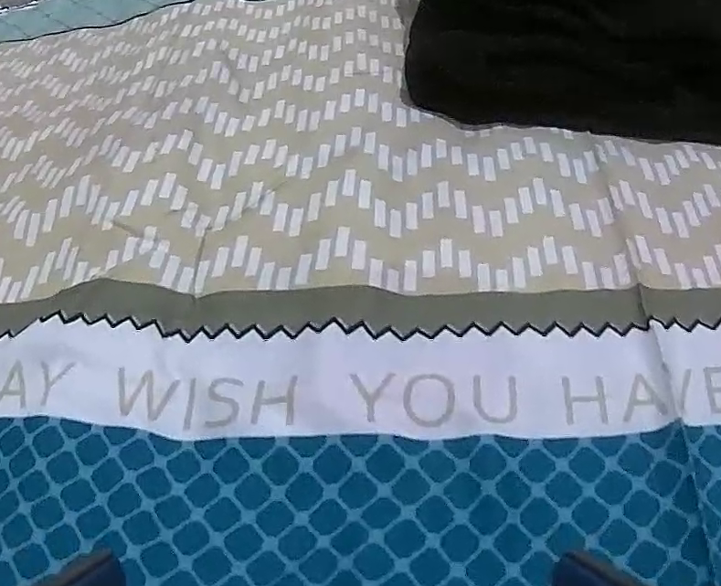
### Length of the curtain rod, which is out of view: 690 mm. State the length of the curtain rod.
690 mm

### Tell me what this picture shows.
A fabric cover with bands of different patterns and printed lettering is spread out flat, with a dark folded cloth lying on it at the upper right.

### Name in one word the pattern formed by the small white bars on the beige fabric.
Chevron

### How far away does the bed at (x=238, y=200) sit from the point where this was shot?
0.281 m

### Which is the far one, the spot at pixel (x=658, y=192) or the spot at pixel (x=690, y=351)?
the spot at pixel (x=658, y=192)

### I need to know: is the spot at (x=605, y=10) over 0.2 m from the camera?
yes

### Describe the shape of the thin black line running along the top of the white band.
It is a jagged zigzag.

